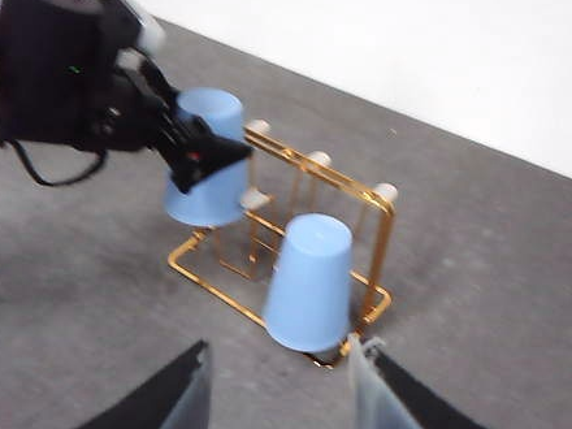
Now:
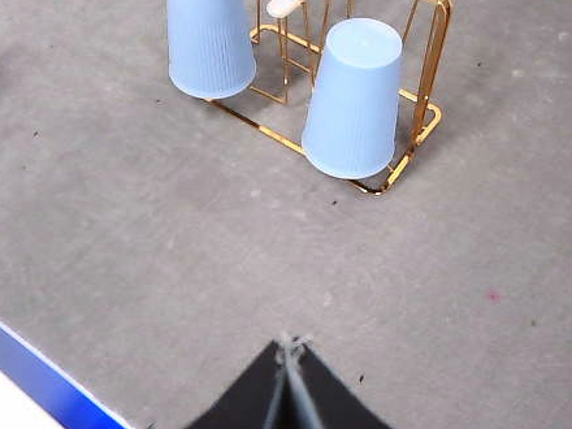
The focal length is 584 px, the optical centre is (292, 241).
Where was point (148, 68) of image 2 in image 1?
[119, 243]
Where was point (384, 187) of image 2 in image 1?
[333, 361]
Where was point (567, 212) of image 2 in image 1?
[499, 391]
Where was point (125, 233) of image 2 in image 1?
[76, 400]
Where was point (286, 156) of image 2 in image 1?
[243, 327]
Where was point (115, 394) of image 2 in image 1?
out of view
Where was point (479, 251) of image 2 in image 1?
hidden
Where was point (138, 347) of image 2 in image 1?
out of view
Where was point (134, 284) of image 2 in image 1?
out of view
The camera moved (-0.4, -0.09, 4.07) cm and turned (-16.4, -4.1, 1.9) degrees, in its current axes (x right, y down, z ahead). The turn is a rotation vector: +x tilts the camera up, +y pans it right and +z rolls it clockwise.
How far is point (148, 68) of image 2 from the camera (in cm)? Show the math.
In image 1: (119, 243)
Lens distortion: small
Without the rotation = (119, 243) rotated by (16.4, 4.1, -1.9) degrees = (155, 78)
Parallax in y = 78 - 68 = 10 px
Pixels from centre = 78 - 241 = -163 px
Depth = (focal length * move down - pixels from centre * move ahead) / parallax = (584 * (-0.09) - (-163) * 4.07) / 10 = (-52.56 - (-663.41)) / 10 = 610.85 / 10 = 61.1 cm
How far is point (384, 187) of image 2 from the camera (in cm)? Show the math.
In image 1: (333, 361)
Lens distortion: small
Without the rotation = (333, 361) rotated by (16.4, 4.1, -1.9) degrees = (376, 190)
Parallax in x = 376 - 384 = -8 px, too small to triangulate
Depth: about 53.7 cm
